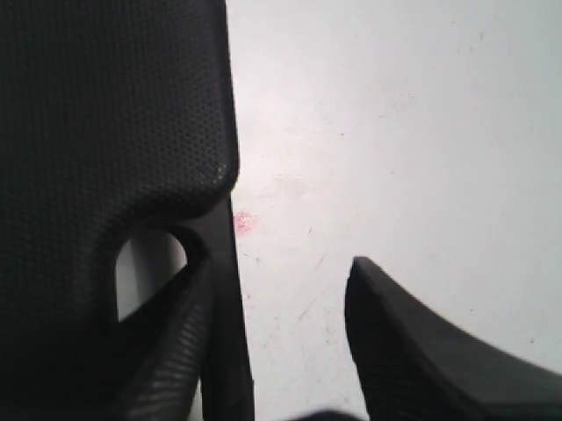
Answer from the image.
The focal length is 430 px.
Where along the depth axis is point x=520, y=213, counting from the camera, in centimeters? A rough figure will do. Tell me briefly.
The range from the camera to point x=520, y=213 is 25 centimetres.
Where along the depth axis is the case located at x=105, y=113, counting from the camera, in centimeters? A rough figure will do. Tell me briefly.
The range from the camera to the case located at x=105, y=113 is 11 centimetres.
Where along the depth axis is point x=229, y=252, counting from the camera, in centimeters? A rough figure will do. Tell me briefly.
The range from the camera to point x=229, y=252 is 14 centimetres.
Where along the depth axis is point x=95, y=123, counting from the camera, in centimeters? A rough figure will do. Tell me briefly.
The range from the camera to point x=95, y=123 is 11 centimetres.
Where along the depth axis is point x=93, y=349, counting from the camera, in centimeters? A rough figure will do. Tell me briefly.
The range from the camera to point x=93, y=349 is 7 centimetres.
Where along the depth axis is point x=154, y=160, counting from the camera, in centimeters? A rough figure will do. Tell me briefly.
The range from the camera to point x=154, y=160 is 12 centimetres.
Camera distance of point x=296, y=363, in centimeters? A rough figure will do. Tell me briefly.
Along the camera's viewing axis, point x=296, y=363 is 18 centimetres out.
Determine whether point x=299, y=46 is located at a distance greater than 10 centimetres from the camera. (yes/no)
Yes
